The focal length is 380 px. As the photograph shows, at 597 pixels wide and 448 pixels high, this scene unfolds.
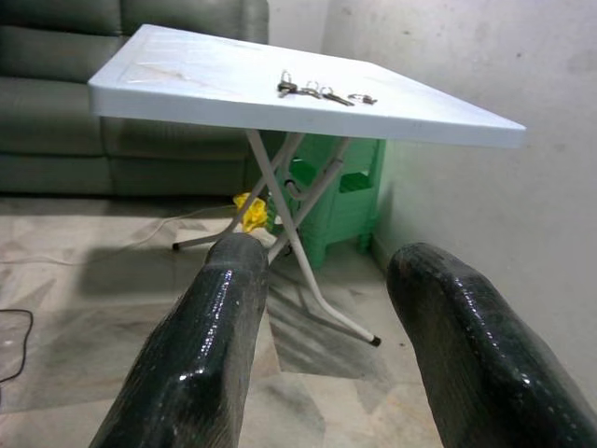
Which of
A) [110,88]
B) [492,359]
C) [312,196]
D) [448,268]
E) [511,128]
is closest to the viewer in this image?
[492,359]

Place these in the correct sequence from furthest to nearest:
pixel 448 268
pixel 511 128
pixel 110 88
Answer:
pixel 511 128 > pixel 110 88 > pixel 448 268

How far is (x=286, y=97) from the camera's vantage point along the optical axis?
0.628 m

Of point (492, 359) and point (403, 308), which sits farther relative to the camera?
point (403, 308)

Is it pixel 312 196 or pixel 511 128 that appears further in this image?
pixel 312 196

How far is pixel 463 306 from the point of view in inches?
2.75

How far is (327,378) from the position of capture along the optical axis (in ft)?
3.288

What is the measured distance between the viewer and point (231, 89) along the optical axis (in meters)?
0.613

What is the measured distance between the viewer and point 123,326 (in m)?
1.025

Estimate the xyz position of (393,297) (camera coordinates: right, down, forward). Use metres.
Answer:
(0.024, 0.020, 0.102)

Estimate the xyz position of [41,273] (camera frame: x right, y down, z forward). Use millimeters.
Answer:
(-794, 150, 1144)

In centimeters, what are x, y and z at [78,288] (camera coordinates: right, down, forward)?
(-66.2, 19.2, 111.4)

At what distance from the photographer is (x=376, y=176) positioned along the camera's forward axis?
4.544ft

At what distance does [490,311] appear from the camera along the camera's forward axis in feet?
0.221

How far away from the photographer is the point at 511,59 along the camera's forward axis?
0.935 meters

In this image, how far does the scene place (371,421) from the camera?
3.044 feet

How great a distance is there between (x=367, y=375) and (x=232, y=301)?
106.2 centimetres

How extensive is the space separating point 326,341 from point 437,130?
68.4cm

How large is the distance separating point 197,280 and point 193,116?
1.736 ft

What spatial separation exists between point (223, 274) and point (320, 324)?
3.708 feet

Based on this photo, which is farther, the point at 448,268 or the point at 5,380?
the point at 5,380

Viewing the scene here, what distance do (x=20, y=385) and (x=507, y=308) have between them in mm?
1098

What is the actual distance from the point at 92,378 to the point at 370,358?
28.24 inches
